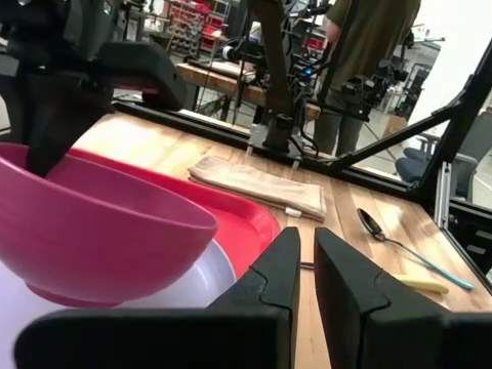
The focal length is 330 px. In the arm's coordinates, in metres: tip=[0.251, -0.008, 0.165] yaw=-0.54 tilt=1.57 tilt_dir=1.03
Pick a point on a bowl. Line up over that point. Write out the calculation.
Bowl: pixel (82, 231)
Where the gripper would land: below the image
Gap right in the image ≈ -0.099 m
Gap up in the image ≈ 0.052 m
Image right, in the arm's axes = (cos(yaw), sin(yaw)) = (cos(-0.54), sin(-0.54)) = (0.858, -0.514)
Image up, in the arm's axes = (-sin(yaw), cos(yaw)) = (0.514, 0.858)
Move = gap right × image right + gap up × image up = -0.099 × (0.858, -0.514) + 0.052 × (0.514, 0.858) = (-0.058, 0.096) m
Target = tip + move = (0.251, -0.008) + (-0.058, 0.096) = (0.193, 0.088) m
Distance to move = √((-0.058)² + 0.096²) = 0.112 m
Lined up already (within 0.02 m)? 0.112 ≥ 0.02, so no
